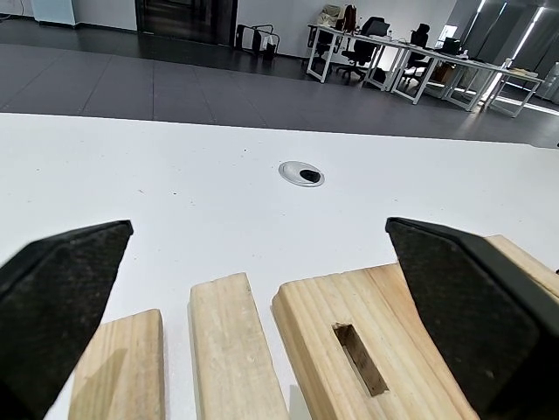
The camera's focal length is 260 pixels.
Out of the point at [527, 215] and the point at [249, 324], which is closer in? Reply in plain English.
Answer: Weighing the point at [527, 215] against the point at [249, 324] for camera distance, the nearer is the point at [249, 324].
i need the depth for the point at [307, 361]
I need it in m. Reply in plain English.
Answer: From where the picture was taken, the point at [307, 361] is about 0.138 m away.
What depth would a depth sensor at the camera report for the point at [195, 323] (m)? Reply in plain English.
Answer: The camera sees the point at [195, 323] at a depth of 0.145 m.
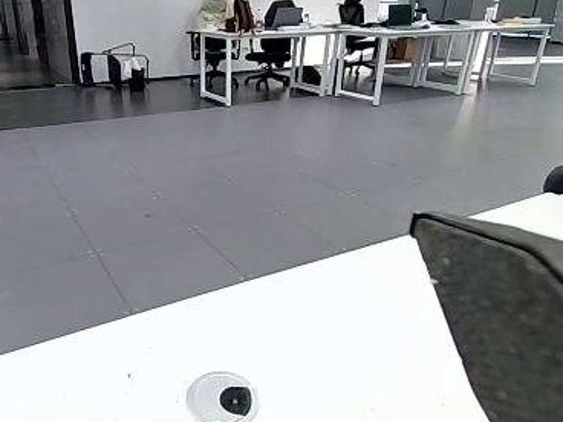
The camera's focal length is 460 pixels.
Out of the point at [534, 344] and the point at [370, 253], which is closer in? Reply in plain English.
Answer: Weighing the point at [534, 344] against the point at [370, 253] for camera distance, the nearer is the point at [534, 344].
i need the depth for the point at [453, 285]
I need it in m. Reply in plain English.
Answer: From where the picture was taken, the point at [453, 285] is about 0.088 m away.
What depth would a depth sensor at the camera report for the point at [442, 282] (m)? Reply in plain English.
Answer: The camera sees the point at [442, 282] at a depth of 0.090 m.
